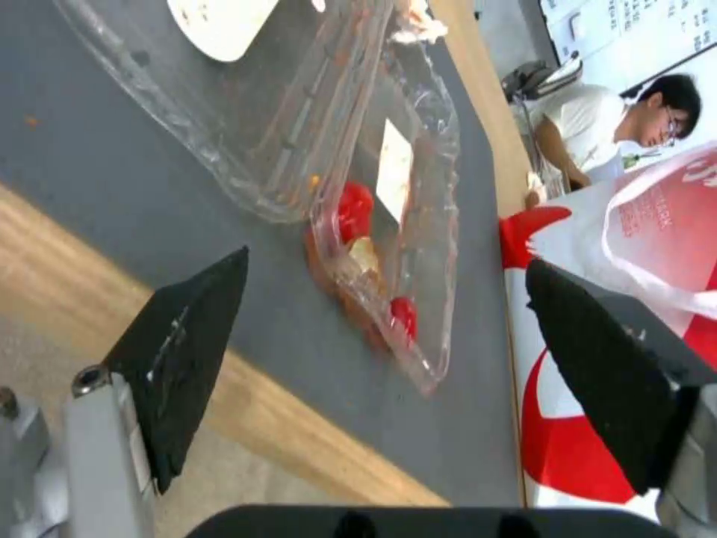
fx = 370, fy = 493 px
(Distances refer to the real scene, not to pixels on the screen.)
Measured point to point, the spot at (606, 326) and the spot at (299, 243) are 0.119 meters apart.
Measured point to point, the spot at (687, 39) and the spot at (302, 48) are 3.440 meters apart.
Measured point to point, the spot at (326, 232) and the spot at (666, 42) are 3.463 meters apart.
The spot at (606, 326) is at a depth of 0.088 meters.
